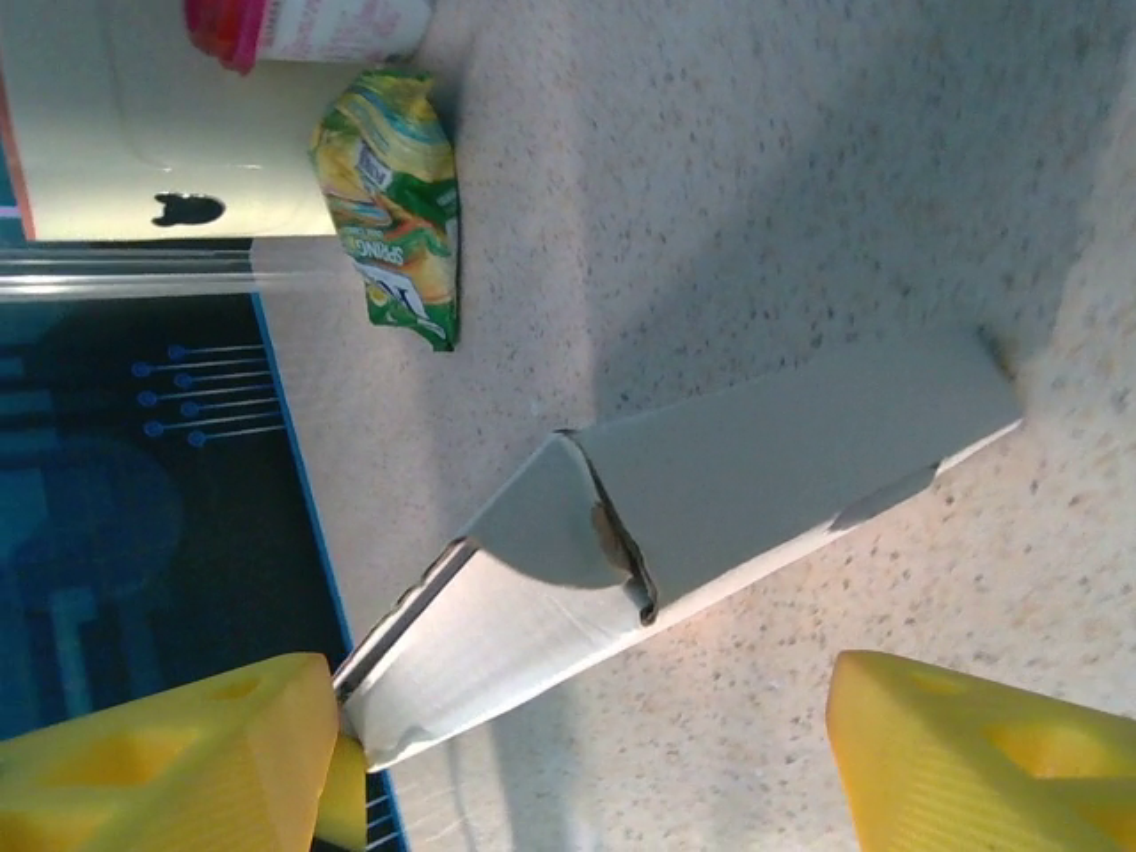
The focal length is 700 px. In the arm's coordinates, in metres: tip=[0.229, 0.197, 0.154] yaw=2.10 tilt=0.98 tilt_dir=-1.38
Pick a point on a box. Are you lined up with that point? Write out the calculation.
Box: at (781, 462)
Going straight down, the gripper lands at: (1042, 508)
Gap right in the image ≈ -0.007 m
Gap up in the image ≈ 0.024 m
Image right, in the arm's axes = (cos(yaw), sin(yaw)) = (cos(2.10), sin(2.10)) = (-0.505, 0.863)
Image up, in the arm's axes = (-sin(yaw), cos(yaw)) = (-0.863, -0.505)
Move = gap right · image right + gap up · image up = -0.007 · (-0.505, 0.863) + 0.024 · (-0.863, -0.505) = (-0.017, -0.018) m
Goal = tip + move = (0.229, 0.197) + (-0.017, -0.018) = (0.212, 0.179) m
Length of the move = √((-0.017)² + (-0.018)²) = 0.025 m
Lined up (within 0.02 m)? 0.025 ≥ 0.02, so no
